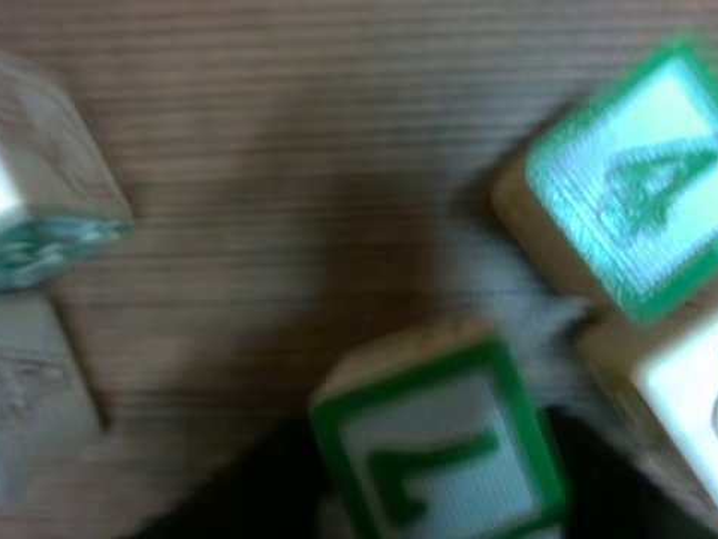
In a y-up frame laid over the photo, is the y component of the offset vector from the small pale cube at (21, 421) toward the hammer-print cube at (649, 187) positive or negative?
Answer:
positive
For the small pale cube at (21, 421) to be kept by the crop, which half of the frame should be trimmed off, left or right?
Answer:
right
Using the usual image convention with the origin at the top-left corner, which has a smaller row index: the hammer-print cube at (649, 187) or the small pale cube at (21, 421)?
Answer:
the hammer-print cube
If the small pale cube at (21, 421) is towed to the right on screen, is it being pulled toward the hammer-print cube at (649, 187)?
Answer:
yes
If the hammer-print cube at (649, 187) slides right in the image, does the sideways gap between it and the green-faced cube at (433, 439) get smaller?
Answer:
no
